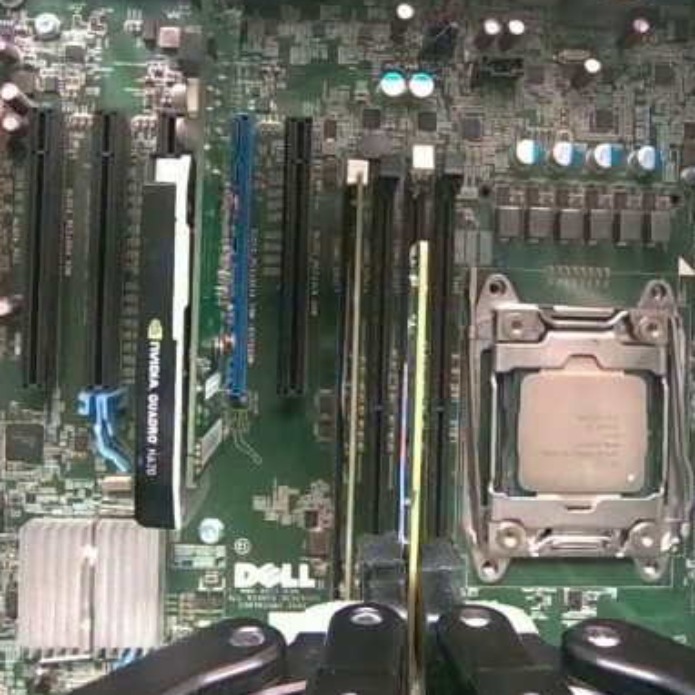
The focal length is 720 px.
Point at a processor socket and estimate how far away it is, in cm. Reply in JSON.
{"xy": [583, 428], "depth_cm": 23.8}
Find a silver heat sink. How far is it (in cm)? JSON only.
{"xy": [91, 581], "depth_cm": 22.5}
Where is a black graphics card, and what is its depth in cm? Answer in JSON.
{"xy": [161, 339], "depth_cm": 16.9}
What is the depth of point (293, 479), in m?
0.239
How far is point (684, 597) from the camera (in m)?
0.246
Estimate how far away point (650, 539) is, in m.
0.241
